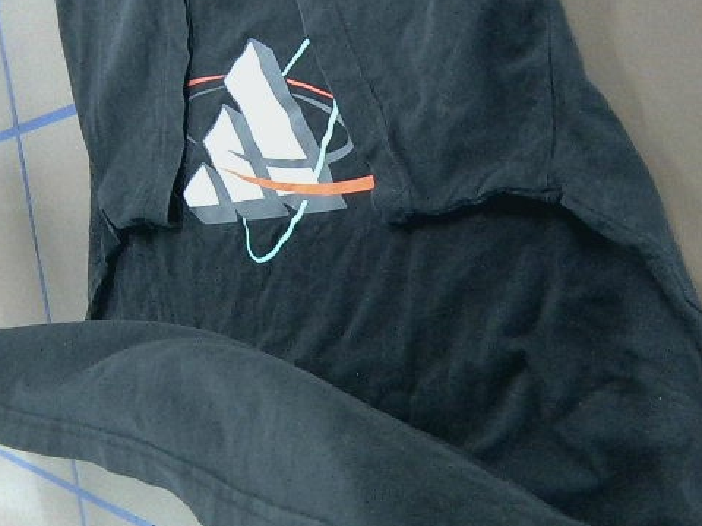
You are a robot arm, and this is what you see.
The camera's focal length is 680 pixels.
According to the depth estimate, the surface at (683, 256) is 275 mm from the camera.
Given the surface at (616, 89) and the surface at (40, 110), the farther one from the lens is the surface at (40, 110).
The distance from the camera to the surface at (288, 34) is 411 mm.
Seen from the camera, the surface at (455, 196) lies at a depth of 340 mm.
